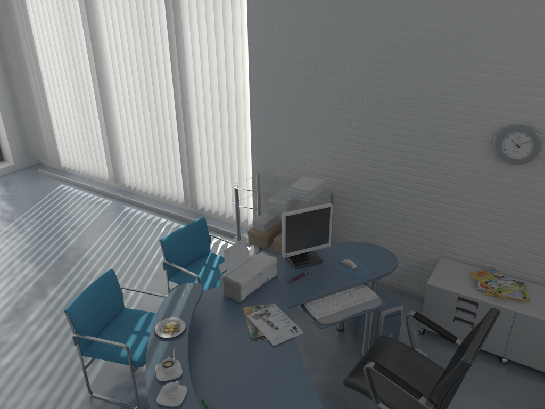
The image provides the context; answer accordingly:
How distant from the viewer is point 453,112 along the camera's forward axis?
11.2 ft

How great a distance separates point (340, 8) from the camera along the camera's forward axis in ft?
11.8

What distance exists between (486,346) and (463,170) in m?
1.31

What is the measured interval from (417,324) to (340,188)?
1.30 metres

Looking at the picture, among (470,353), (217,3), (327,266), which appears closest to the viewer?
(470,353)

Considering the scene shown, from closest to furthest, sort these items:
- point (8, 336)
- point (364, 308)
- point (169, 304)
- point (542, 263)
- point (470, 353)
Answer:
point (470, 353) < point (169, 304) < point (364, 308) < point (542, 263) < point (8, 336)

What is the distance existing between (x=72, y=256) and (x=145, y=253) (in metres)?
0.73

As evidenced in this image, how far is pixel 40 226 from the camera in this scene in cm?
541

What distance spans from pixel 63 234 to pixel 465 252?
413 cm

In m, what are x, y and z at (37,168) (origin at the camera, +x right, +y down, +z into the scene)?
(-3.51, -0.54, 7.05)

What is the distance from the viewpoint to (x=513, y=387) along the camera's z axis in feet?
10.7

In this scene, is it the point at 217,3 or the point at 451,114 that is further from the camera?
the point at 217,3

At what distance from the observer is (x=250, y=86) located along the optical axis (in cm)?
431

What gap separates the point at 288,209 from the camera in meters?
4.16

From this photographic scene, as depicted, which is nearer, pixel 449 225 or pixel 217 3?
pixel 449 225

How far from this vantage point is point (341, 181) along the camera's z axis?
4162 mm

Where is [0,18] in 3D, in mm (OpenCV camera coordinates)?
(-3535, -2408, 6128)

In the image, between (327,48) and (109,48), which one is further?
(109,48)

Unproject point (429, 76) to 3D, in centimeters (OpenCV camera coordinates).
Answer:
(114, -92, 342)

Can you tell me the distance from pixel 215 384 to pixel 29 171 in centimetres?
583

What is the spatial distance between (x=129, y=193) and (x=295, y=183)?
9.81 feet

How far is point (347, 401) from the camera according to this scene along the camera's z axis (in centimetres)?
315

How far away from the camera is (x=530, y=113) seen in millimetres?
3156
